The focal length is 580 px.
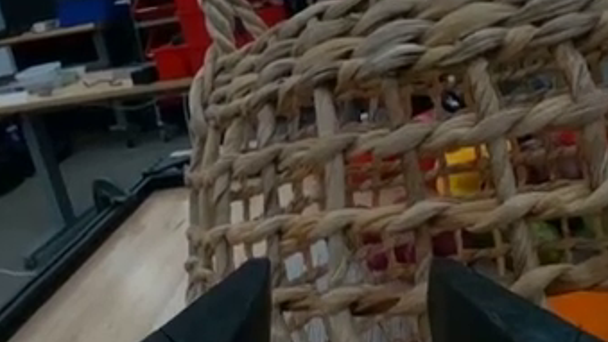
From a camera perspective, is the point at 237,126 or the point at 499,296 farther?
the point at 237,126

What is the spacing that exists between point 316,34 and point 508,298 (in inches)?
4.24

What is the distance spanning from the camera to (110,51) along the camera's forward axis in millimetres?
4079

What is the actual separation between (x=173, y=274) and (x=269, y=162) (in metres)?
0.406

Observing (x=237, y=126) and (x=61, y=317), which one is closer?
(x=237, y=126)

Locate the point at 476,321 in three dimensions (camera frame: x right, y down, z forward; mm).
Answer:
(25, 22, 82)

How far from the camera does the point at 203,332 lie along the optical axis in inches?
2.91

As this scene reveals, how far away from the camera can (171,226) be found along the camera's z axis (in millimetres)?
662

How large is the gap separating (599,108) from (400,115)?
0.046 m

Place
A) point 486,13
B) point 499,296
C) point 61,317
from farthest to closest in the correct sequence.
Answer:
point 61,317 > point 486,13 > point 499,296

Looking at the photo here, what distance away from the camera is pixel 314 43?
171 mm

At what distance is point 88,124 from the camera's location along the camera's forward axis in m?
4.614

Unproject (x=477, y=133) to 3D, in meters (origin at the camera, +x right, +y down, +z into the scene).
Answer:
(0.041, -0.009, 0.136)

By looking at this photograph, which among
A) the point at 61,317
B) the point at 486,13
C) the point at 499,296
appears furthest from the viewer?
the point at 61,317

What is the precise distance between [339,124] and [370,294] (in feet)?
0.155

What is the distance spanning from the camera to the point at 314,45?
0.171 meters

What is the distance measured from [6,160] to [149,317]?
13.367ft

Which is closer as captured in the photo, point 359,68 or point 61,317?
point 359,68

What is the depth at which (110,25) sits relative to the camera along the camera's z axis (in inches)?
160.25

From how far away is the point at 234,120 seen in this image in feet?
0.595

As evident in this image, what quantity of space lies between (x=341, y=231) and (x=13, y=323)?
451 millimetres

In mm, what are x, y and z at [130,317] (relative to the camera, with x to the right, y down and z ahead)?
(-146, 123, 483)

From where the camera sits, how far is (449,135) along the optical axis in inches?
5.45
